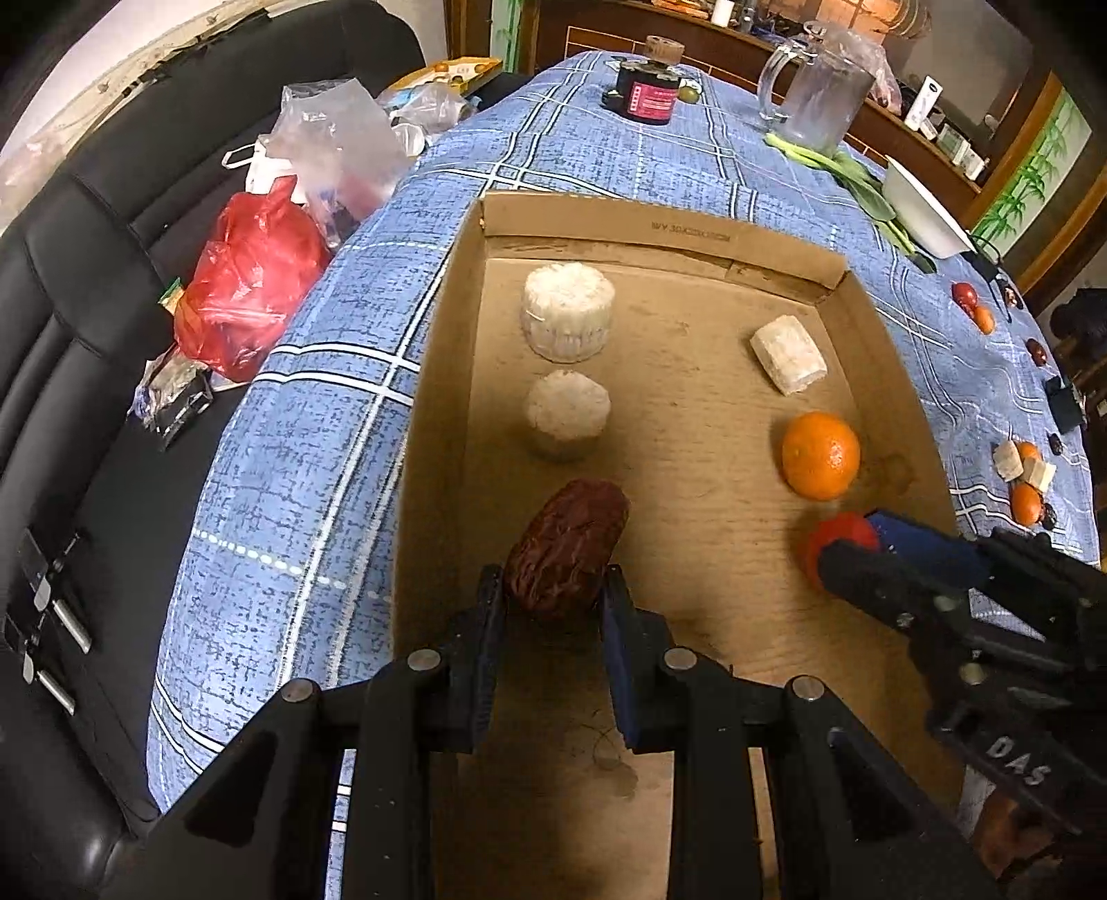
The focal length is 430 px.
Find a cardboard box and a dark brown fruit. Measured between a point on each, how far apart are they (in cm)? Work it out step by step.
Cardboard box: at (559, 811), depth ≈ 10.0 cm
Dark brown fruit: at (555, 567), depth ≈ 10.8 cm
Offset across the image ≈ 8.1 cm
Depth offset = 10.8 − 10.0 = 0.8 cm
Total distance = √(offset across the image² + depth offset²) = √(8.1² + 0.8²) = 8.1 cm
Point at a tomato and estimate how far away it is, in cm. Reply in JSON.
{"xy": [847, 526], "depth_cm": 12.2}
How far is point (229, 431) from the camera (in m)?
0.141
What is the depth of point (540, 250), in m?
0.185
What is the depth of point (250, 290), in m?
0.392
